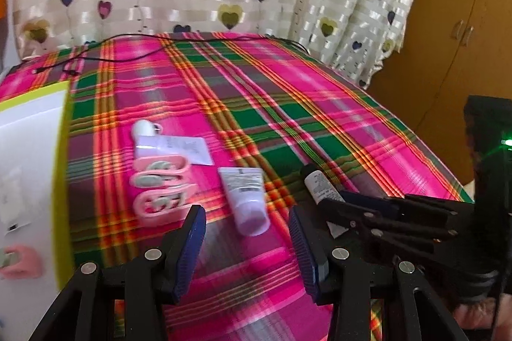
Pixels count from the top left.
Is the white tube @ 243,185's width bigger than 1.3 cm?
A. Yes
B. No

A

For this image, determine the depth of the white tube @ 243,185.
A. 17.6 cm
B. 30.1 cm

A

